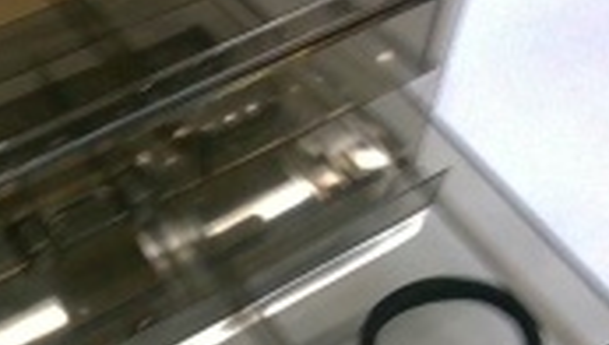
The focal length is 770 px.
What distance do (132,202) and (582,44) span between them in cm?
25.2

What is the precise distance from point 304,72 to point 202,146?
0.03 metres

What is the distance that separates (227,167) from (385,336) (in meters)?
0.09

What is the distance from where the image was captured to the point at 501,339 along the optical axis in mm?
256

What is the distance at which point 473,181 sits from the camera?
0.30 meters

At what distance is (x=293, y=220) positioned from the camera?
0.24 m

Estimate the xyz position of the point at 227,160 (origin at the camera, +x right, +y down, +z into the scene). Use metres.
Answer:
(-0.020, -0.003, 0.196)

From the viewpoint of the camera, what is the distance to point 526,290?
27.0 centimetres

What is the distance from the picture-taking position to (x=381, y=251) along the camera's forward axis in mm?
275

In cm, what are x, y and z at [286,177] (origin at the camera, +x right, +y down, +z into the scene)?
(-0.6, 0.2, 21.9)

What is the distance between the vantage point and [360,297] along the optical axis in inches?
10.31

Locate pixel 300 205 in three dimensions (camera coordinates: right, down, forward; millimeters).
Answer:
(-2, 10, 233)

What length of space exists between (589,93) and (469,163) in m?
0.07

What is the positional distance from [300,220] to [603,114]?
0.501ft

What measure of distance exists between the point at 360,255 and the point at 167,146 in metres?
0.11

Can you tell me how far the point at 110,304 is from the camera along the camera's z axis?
0.20 m

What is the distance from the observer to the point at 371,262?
0.892 feet

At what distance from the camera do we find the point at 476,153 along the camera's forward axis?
0.31 meters
